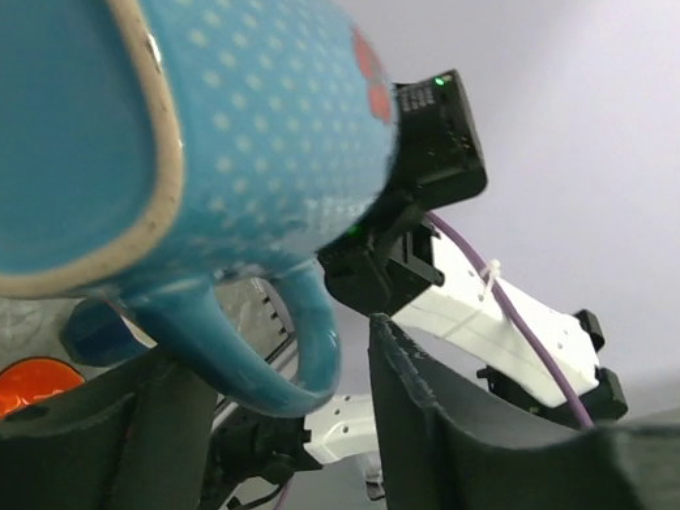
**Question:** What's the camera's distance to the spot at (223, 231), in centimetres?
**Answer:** 8.1

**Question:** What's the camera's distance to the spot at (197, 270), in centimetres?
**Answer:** 8.5

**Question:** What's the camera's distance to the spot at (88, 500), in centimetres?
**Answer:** 6.1

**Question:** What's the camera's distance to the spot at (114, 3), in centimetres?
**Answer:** 6.4

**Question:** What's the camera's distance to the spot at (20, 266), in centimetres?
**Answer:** 7.5

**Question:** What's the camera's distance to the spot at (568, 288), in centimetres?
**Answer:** 72.4

